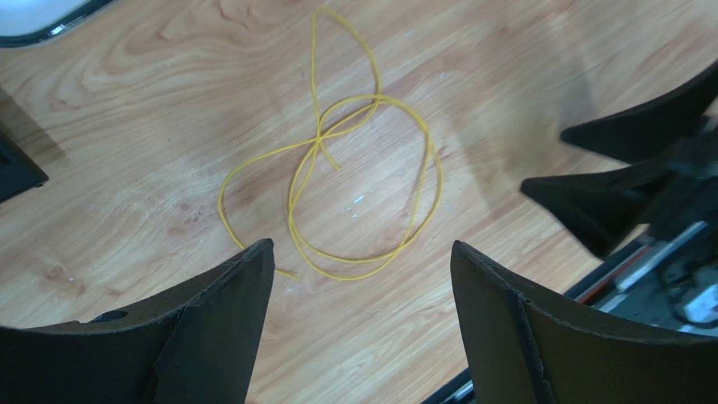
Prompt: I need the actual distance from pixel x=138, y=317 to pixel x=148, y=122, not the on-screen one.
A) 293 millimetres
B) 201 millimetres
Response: B

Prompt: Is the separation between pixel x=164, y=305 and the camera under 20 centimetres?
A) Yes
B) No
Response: A

